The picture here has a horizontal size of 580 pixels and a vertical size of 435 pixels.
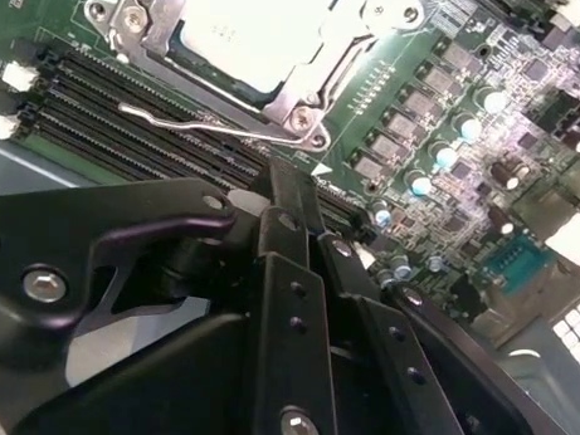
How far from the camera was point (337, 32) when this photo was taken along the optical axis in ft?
0.574

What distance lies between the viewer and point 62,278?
70 mm

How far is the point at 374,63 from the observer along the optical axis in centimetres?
18.9

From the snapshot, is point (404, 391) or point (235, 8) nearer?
point (404, 391)

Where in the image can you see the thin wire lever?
(204,126)

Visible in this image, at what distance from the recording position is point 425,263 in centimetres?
24.1

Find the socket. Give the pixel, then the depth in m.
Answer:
[237,22], 0.169 m

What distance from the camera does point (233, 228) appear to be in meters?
0.115

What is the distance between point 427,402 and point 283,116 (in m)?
0.130

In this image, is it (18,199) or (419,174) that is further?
(419,174)

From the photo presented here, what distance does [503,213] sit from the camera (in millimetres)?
225

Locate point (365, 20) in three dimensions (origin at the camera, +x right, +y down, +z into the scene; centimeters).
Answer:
(2.6, -6.9, 17.5)

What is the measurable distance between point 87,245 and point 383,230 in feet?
0.545

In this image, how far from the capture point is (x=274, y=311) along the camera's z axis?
0.084 metres

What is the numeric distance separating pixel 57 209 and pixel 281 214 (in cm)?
5.7

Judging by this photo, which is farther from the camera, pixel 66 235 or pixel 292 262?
pixel 292 262

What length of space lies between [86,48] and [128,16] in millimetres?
22

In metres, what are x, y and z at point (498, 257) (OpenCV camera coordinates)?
(0.096, 0.018, 0.239)

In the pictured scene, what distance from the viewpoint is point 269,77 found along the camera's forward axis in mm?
180
